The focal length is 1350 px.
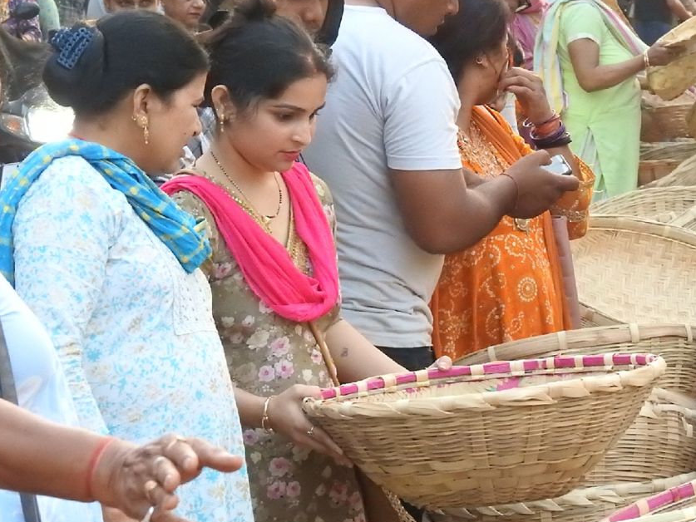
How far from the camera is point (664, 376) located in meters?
3.39

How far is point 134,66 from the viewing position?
2.52m

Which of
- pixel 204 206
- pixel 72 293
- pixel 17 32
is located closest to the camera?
pixel 72 293

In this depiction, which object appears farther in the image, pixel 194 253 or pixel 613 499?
pixel 613 499

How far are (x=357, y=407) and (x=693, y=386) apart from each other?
129cm

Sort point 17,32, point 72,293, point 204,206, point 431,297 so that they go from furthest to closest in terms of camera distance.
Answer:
point 17,32
point 431,297
point 204,206
point 72,293

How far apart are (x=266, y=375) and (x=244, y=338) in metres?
0.09

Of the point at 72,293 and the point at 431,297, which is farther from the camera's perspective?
the point at 431,297

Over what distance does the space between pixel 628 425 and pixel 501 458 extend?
29cm

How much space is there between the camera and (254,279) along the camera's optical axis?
278cm

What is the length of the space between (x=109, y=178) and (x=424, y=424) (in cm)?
72

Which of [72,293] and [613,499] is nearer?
[72,293]

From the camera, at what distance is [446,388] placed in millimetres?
2937

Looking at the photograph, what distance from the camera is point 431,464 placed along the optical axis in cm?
254

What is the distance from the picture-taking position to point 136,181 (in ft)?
7.97

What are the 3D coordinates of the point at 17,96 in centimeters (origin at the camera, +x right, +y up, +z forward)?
(-81, 40, 328)

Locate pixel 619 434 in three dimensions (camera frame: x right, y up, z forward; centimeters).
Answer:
(53, -34, 265)

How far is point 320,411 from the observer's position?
8.33 feet

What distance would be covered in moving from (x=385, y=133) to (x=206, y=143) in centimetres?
119

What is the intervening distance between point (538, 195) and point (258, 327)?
883 mm

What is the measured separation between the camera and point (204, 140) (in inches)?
169

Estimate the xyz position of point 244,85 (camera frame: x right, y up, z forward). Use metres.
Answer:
(-0.22, 0.37, 2.84)

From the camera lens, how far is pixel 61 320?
7.38 ft
